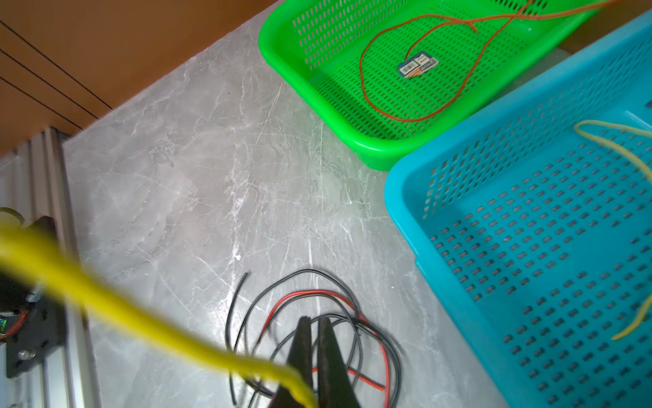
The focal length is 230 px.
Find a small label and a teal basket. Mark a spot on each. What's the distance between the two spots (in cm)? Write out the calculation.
Small label: pixel (422, 63), depth ≈ 34.4 cm
Teal basket: pixel (519, 208), depth ≈ 24.8 cm
Difference across the image ≈ 21.1 cm
Depth difference = 34.4 - 24.8 = 9.6 cm
Total distance = √(difference across the image² + depth difference²) = √(21.1² + 9.6²) = 23.2 cm
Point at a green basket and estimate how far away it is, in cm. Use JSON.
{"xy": [315, 36], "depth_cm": 33.8}
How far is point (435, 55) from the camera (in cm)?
34.8
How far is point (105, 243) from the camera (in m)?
0.331
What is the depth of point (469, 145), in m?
0.187
